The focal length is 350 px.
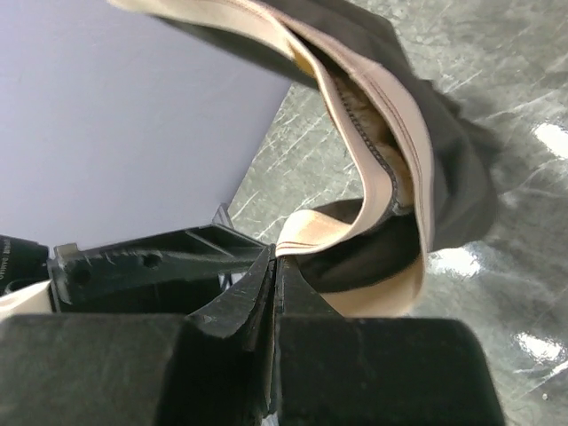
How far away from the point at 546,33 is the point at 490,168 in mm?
115

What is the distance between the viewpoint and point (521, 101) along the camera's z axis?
291mm

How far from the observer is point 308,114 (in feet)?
1.743

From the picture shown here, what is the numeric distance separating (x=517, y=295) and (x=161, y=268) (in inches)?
10.42

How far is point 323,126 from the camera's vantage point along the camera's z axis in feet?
1.630

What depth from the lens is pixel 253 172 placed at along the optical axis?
2.107 feet

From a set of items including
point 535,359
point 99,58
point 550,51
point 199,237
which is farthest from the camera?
point 99,58

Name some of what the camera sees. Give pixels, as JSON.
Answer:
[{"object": "waistband", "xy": [410, 129]}]

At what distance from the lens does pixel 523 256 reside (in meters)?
0.273

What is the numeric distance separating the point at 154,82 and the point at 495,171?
46.6cm

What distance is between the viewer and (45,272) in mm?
231

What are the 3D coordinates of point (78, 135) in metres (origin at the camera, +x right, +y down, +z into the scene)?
(-0.322, -0.115, 0.524)

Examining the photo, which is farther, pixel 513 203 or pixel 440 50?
pixel 440 50

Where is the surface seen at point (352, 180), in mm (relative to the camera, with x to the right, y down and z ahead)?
(77, -38, 437)

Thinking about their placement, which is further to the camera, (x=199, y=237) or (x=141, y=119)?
(x=141, y=119)

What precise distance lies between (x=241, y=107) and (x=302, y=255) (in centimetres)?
50.4

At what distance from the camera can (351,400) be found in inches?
1.15

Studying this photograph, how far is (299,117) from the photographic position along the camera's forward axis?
548 millimetres
